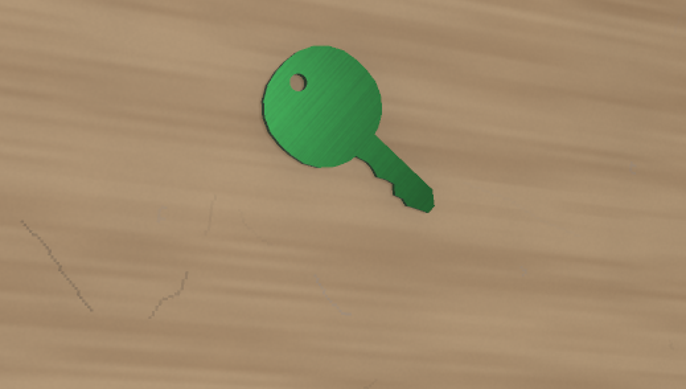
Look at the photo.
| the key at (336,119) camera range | 0.242 metres. |
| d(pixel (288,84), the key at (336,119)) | 0.014 metres. |
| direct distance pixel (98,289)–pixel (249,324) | 0.034 metres. |
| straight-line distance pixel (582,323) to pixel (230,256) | 0.090 metres. |
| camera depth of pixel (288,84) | 0.239 metres. |
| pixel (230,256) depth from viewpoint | 0.238 metres. |
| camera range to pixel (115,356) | 0.232 metres. |
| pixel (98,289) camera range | 0.231 metres. |
